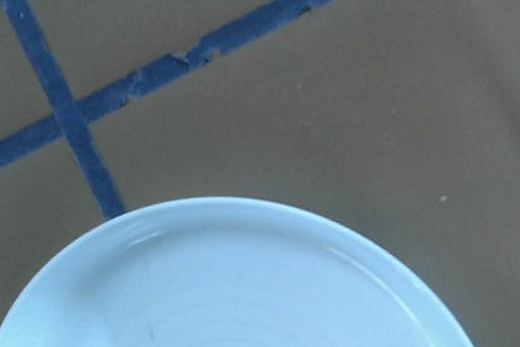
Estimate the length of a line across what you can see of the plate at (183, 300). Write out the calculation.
Physical size ≈ 15.9 cm
Edges: (3, 323), (457, 323)
Size in the image = 457 - 3 = 454 px
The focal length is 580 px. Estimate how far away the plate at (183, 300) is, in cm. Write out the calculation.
Distance from the camera = focal length * physical size / size in the image = 580 * 15.9 / 454 = 20.3 cm
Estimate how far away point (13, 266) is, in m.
0.231
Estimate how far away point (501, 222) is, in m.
0.201
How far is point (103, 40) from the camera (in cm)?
22.0
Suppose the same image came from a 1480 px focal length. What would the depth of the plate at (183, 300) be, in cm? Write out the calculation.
Distance from the camera = focal length * physical size / size in the image = 1480 * 15.9 / 454 = 51.8 cm
